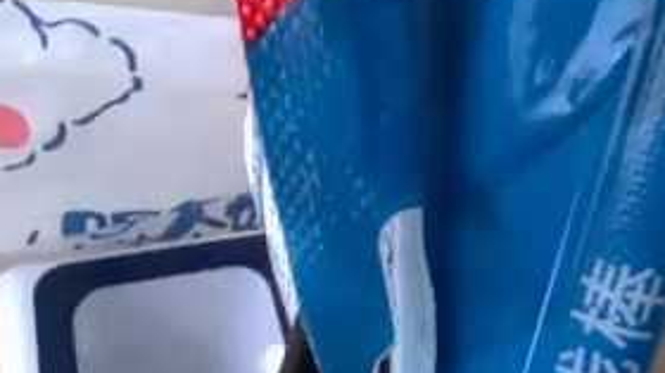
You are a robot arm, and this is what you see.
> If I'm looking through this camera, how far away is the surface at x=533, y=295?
~6.2 cm
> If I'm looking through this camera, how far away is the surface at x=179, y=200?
~27.6 cm
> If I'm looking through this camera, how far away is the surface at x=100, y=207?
~26.9 cm
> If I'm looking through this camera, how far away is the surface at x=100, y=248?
~27.5 cm
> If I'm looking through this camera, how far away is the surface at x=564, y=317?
~6.1 cm
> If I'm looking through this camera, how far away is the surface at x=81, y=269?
~26.1 cm
